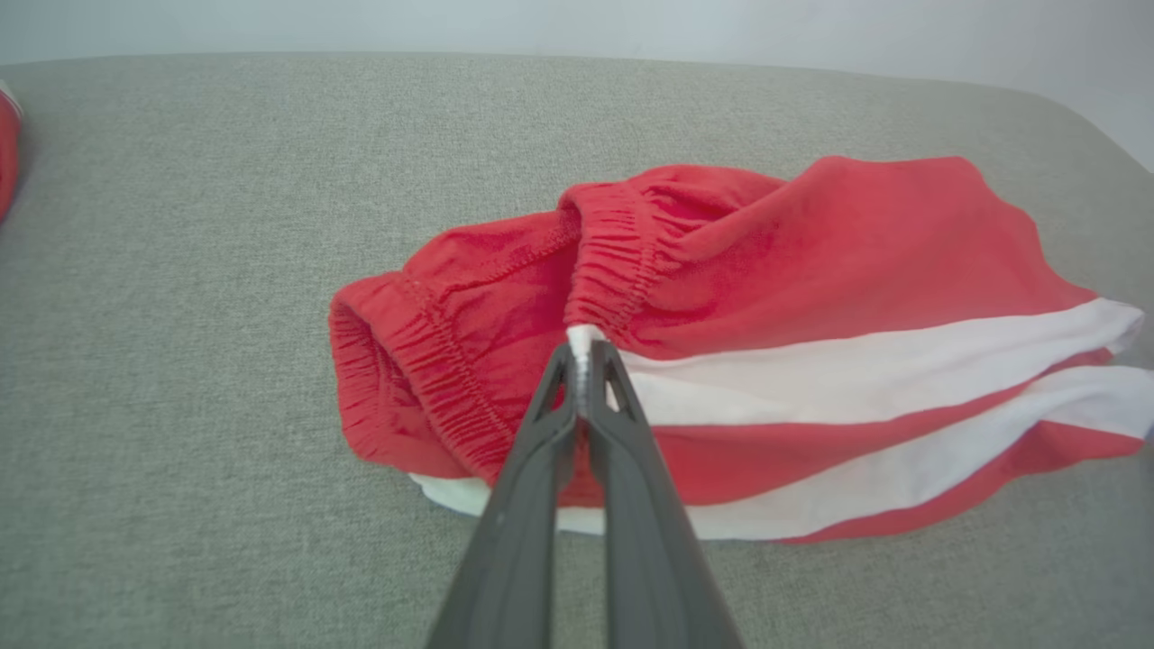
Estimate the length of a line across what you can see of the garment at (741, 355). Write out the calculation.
Real size ~ 13.4 cm
Endpoints: (732, 169), (751, 538)
Apparent size = sqrt((751 - 732)**2 + (538 - 169)**2) = 369 px
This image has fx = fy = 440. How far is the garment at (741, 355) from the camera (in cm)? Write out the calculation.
Depth = focal length * real size / apparent size = 440 * 13.4 / 369 = 16.0 cm
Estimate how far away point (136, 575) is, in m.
0.125
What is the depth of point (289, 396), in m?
0.154
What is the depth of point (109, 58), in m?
0.260
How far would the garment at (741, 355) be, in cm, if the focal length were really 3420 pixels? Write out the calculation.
Depth = focal length * real size / apparent size = 3420 * 13.4 / 369 = 124.2 cm
